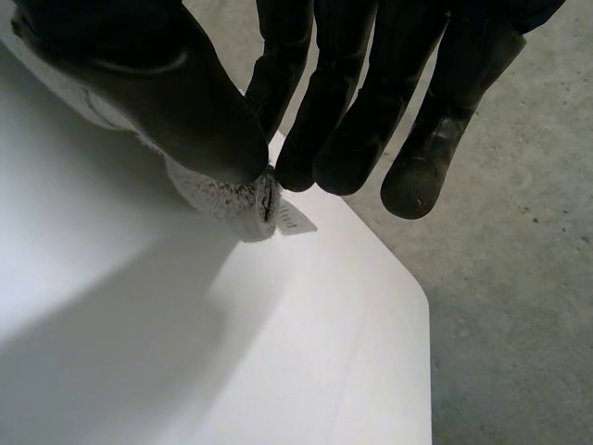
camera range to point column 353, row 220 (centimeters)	62
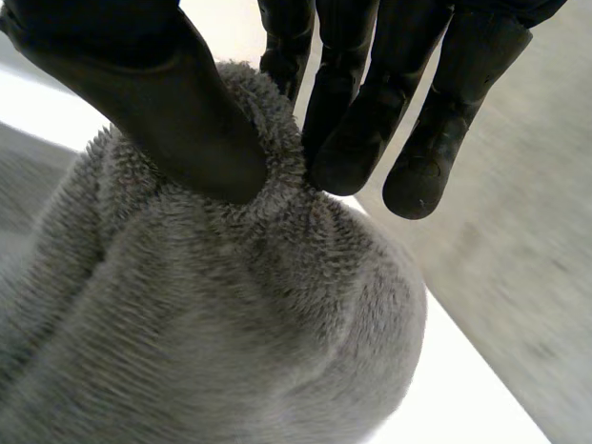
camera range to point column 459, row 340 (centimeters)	56
